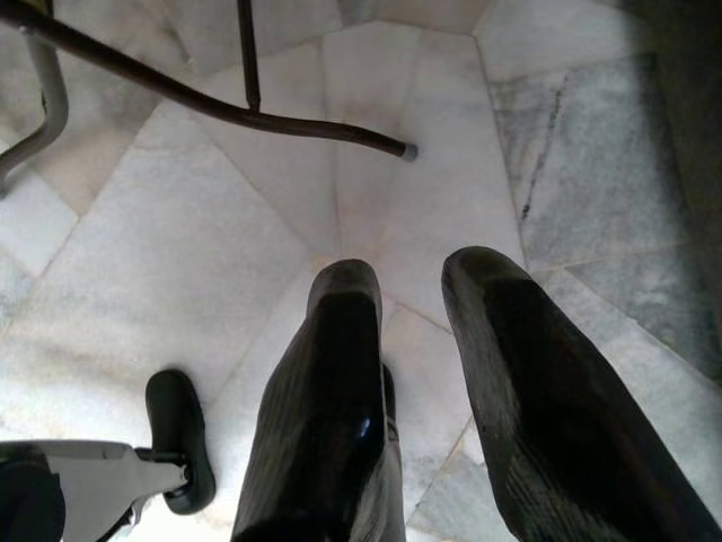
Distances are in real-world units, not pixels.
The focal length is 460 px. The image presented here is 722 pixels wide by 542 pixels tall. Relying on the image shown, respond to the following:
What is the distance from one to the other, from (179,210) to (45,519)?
0.447 meters

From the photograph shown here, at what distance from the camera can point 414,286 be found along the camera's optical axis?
0.646 metres

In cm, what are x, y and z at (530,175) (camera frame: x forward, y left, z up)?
(65.8, -24.3, 13.4)

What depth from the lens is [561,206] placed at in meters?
0.653

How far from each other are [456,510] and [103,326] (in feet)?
1.845

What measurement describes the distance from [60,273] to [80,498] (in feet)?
1.414

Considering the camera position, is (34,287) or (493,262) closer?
(493,262)

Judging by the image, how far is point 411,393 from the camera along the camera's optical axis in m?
0.630

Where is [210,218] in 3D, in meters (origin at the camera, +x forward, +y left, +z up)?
(0.664, 0.225, 0.073)

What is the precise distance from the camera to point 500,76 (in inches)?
26.45

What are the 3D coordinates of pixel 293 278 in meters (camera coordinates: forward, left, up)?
(0.651, 0.100, -0.015)

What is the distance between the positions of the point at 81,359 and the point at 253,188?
0.352 m

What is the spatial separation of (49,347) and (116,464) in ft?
1.154

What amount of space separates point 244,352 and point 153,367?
0.437 feet

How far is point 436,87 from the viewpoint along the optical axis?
672mm

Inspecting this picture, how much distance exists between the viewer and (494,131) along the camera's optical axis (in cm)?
66.5

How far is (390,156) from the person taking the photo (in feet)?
2.180

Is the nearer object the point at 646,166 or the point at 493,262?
the point at 493,262

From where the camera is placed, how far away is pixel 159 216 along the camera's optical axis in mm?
667

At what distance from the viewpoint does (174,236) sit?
2.177ft

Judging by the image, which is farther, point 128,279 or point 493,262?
point 128,279
